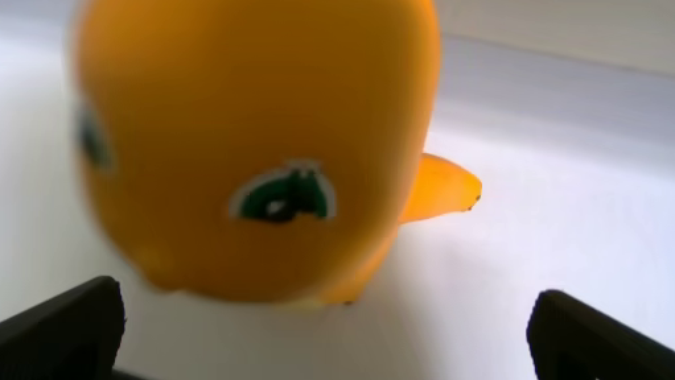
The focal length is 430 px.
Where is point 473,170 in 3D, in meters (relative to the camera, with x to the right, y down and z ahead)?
(0.062, -0.009, 0.200)

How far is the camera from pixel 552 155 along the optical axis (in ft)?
0.675

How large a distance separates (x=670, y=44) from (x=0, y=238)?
12.65 inches

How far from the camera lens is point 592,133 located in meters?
0.212

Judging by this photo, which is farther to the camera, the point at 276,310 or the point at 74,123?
the point at 74,123

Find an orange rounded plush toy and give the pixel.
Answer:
[260,114]

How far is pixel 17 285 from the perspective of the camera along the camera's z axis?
164 mm

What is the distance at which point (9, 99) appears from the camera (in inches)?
8.14

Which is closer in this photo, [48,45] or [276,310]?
[276,310]

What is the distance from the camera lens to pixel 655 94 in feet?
0.740

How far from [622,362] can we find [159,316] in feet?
0.482

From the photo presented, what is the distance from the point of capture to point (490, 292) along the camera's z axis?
0.572ft

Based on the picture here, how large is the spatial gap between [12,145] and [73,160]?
0.110 ft

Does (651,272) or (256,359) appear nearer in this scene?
(256,359)

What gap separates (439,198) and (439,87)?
112 millimetres

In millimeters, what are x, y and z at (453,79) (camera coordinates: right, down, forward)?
(60, -57, 224)

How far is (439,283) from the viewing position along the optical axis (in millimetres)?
175

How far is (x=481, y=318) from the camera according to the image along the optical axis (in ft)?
0.555

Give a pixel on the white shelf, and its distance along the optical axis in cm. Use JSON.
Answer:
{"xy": [577, 206], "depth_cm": 19.4}
